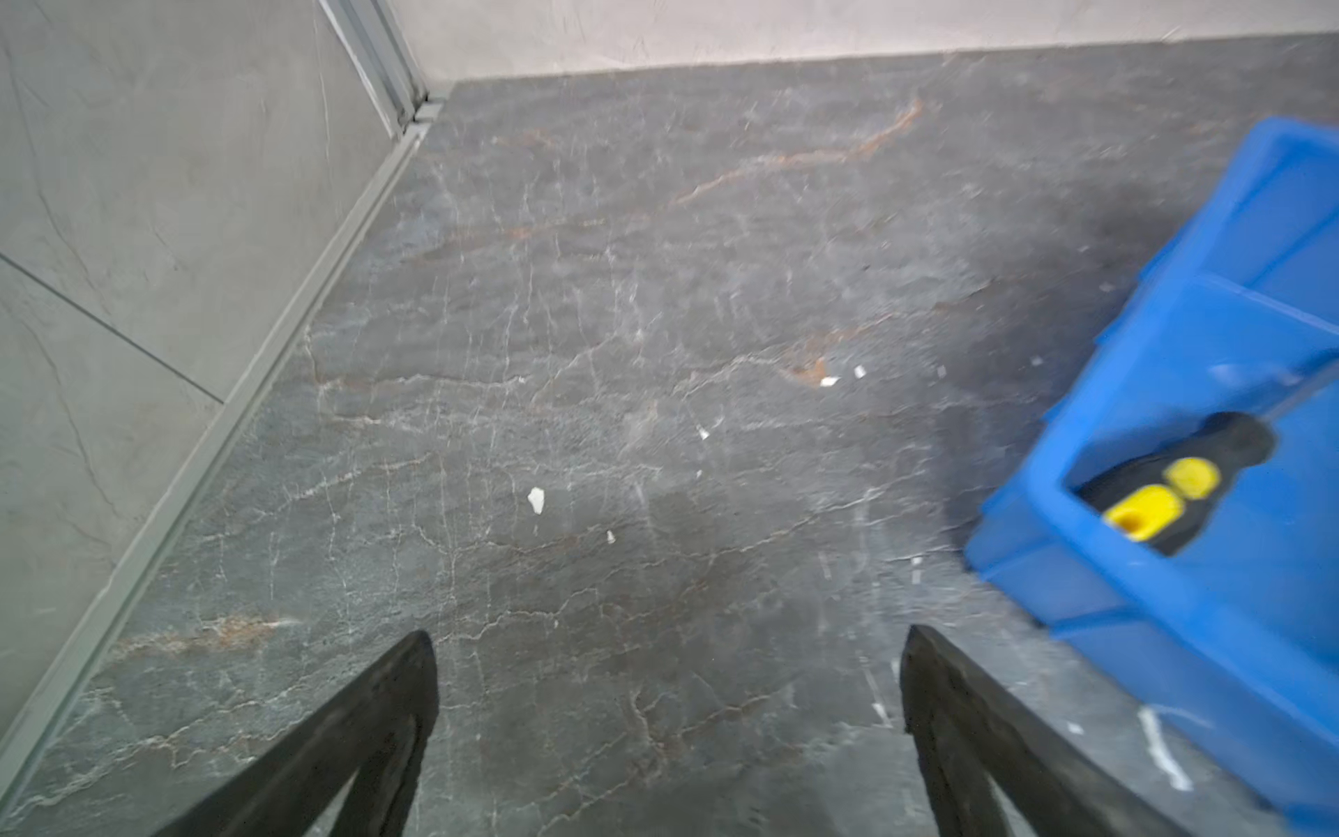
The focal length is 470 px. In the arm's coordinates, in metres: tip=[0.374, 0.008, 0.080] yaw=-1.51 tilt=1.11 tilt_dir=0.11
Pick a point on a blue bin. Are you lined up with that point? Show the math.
Blue bin: pixel (1211, 629)
Going straight down, the gripper lands at: (685, 712)
Error right in the picture: about 0.111 m
Error up in the picture: about 0.006 m
Picture right, in the arm's axes = (cos(yaw), sin(yaw)) = (cos(-1.51), sin(-1.51)) = (0.061, -0.998)
Picture up, in the arm's axes = (-sin(yaw), cos(yaw)) = (0.998, 0.061)
Move = error right * picture right + error up * picture up = 0.111 * (0.061, -0.998) + 0.006 * (0.998, 0.061) = (0.013, -0.110) m
Target = tip + move = (0.374, 0.008) + (0.013, -0.110) = (0.387, -0.102) m
Distance to move = sqrt(0.013^2 + (-0.110)^2) = 0.111 m
Lined up (within 0.02 m)? 0.111 >= 0.02, so no
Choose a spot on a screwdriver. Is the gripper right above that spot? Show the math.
Screwdriver: pixel (1160, 495)
Going straight down, the gripper lands at: (685, 712)
Error right in the picture: about 0.143 m
Error up in the picture: about 0.045 m
Picture right, in the arm's axes = (cos(yaw), sin(yaw)) = (cos(-1.51), sin(-1.51)) = (0.061, -0.998)
Picture up, in the arm's axes = (-sin(yaw), cos(yaw)) = (0.998, 0.061)
Move = error right * picture right + error up * picture up = 0.143 * (0.061, -0.998) + 0.045 * (0.998, 0.061) = (0.054, -0.140) m
Target = tip + move = (0.374, 0.008) + (0.054, -0.140) = (0.428, -0.132) m
Distance to move = sqrt(0.054^2 + (-0.140)^2) = 0.150 m
Lined up (within 0.02 m)? 0.150 >= 0.02, so no
